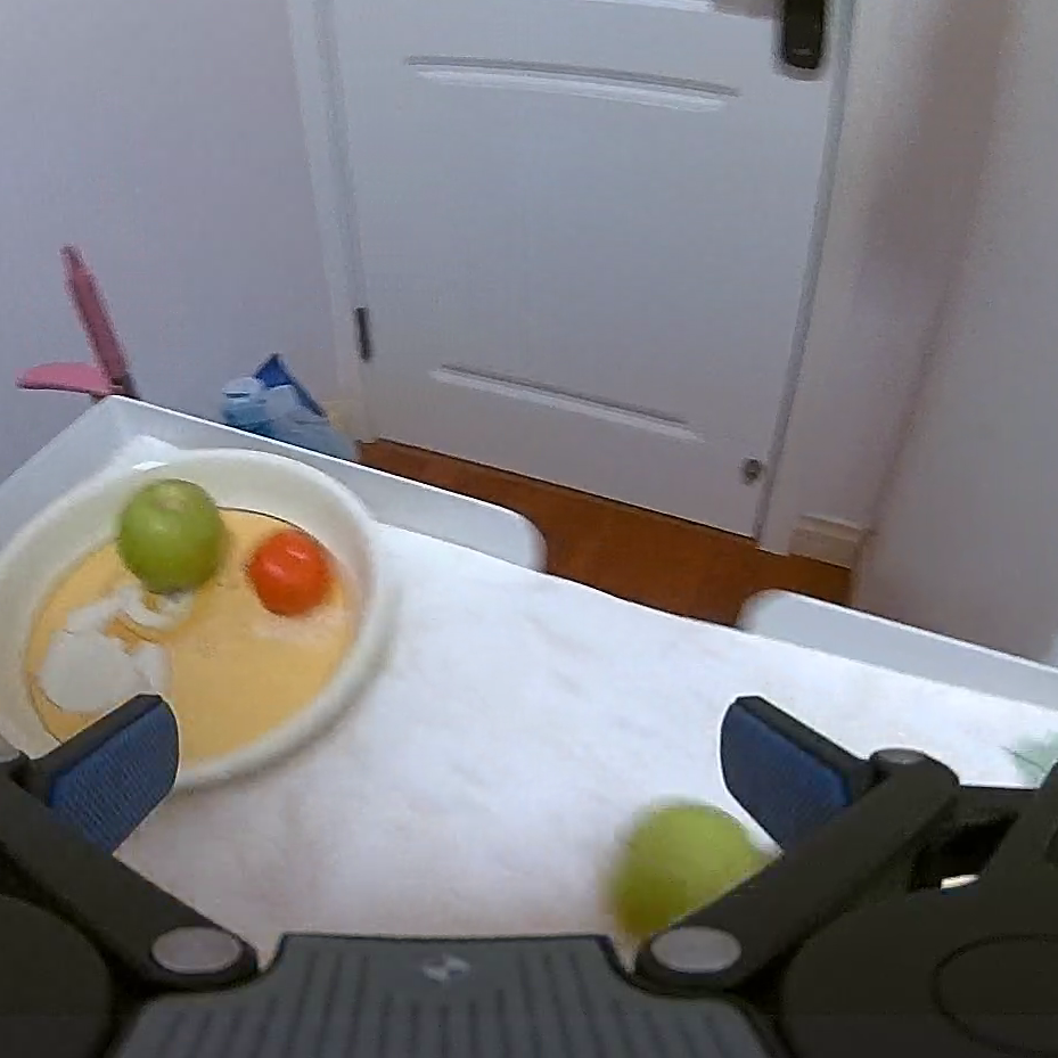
Q1. One statement says the red tomato at x=289, y=571 is right of the image centre; another says it is left. Which should be rejected, the first or the second?
A1. the first

Q2. When adding a border on one side to centre the red tomato at x=289, y=571, which side is left without a border, right or left?
A2. right

